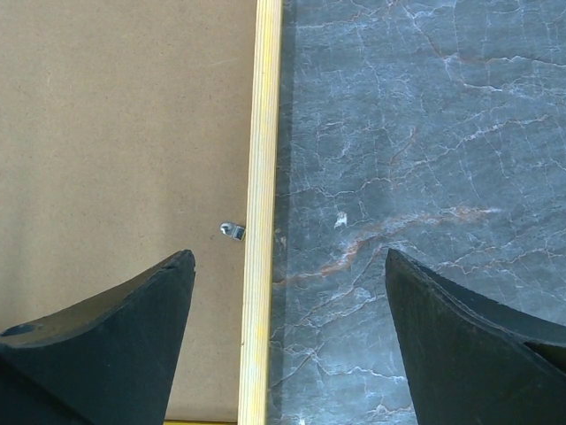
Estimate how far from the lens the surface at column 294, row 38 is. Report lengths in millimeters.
249 millimeters
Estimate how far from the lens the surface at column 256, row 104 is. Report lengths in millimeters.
241 millimeters
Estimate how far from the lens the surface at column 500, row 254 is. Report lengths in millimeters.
236 millimeters
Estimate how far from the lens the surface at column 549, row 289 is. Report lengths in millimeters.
233 millimeters
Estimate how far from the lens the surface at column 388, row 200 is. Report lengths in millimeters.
240 millimeters
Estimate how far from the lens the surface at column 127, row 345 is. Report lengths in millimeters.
91 millimeters
